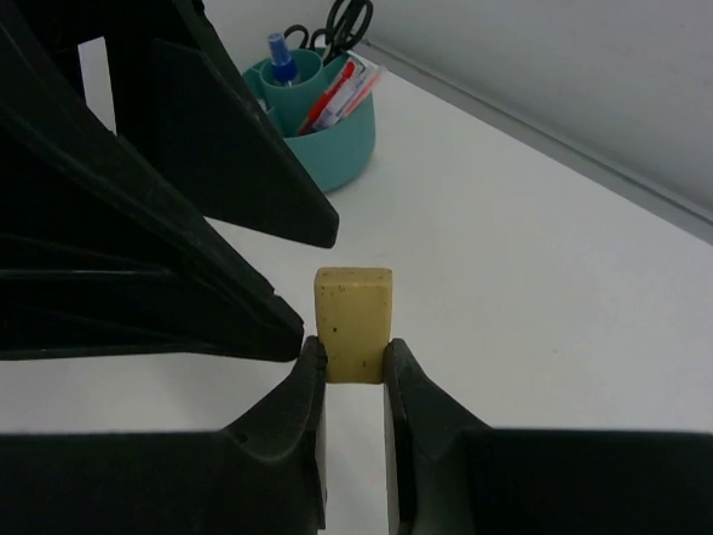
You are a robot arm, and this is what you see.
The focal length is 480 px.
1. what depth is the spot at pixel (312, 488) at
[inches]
About 3 inches from the camera.
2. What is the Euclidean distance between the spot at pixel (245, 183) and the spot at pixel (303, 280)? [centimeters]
Best guess: 31 centimeters.
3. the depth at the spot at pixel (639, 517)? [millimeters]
Close to 30 millimeters.
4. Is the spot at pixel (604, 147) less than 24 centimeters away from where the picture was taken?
Nope.
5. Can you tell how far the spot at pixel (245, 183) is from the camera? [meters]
About 0.15 meters.
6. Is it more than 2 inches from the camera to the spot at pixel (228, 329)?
Yep.
